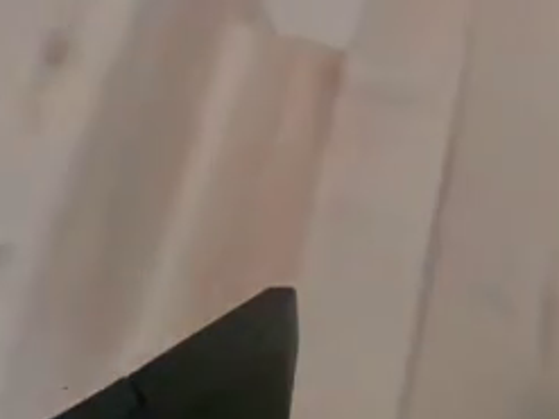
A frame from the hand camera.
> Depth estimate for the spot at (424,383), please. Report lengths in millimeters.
242mm.
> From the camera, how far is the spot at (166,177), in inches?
Depth: 10.4in.
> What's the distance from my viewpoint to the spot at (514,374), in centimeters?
About 24.2cm.
